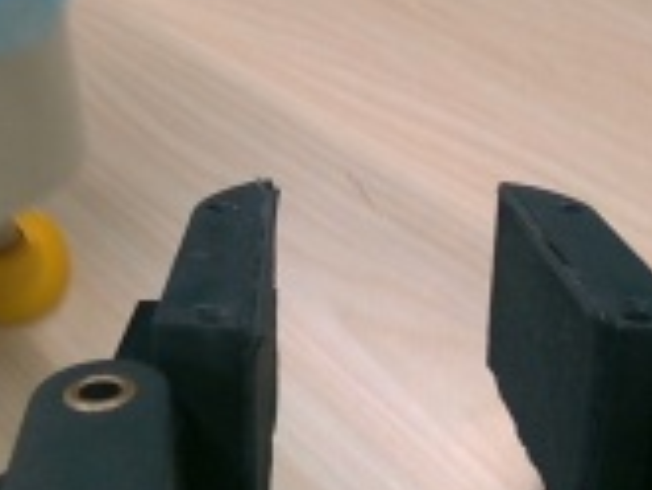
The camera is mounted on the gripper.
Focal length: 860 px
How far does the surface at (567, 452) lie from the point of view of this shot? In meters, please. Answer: around 0.082m
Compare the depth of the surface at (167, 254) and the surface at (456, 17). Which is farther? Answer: the surface at (456, 17)
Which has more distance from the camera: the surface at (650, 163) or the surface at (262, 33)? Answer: the surface at (262, 33)
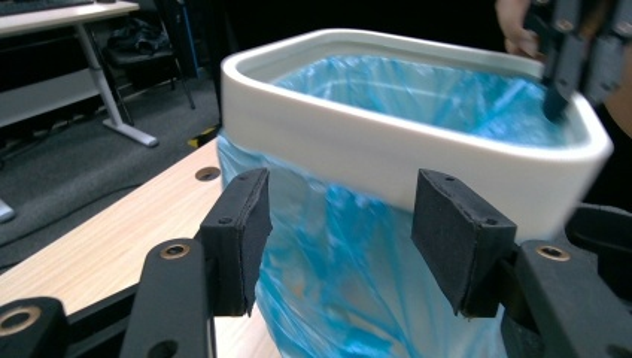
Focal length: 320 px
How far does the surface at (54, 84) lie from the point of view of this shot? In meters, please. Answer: around 1.742m
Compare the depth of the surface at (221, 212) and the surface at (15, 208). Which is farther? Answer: the surface at (15, 208)
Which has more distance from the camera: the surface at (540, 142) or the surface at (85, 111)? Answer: the surface at (85, 111)
